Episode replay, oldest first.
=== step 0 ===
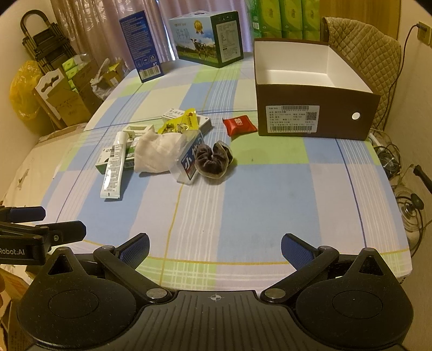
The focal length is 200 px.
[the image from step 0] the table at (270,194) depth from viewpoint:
31 centimetres
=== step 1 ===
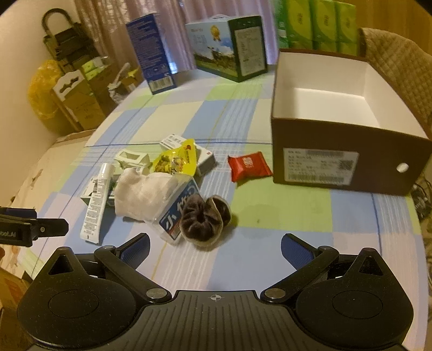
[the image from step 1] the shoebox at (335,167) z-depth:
24 centimetres
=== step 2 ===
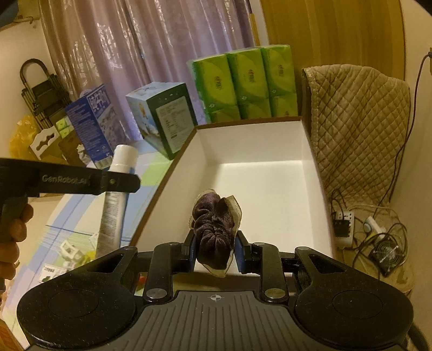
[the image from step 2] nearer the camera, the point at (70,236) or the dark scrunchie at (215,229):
the dark scrunchie at (215,229)
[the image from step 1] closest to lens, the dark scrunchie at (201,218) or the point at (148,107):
the dark scrunchie at (201,218)
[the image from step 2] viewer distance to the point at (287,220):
35 centimetres
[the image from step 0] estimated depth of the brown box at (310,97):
30 centimetres
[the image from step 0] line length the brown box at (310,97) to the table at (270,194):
18 centimetres
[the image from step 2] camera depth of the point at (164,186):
33 centimetres
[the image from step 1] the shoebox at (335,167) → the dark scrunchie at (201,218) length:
19 centimetres
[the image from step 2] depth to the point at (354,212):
62 centimetres
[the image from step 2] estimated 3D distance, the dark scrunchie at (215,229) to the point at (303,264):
6 centimetres
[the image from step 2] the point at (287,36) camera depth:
43 centimetres
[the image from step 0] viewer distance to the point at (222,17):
49 centimetres
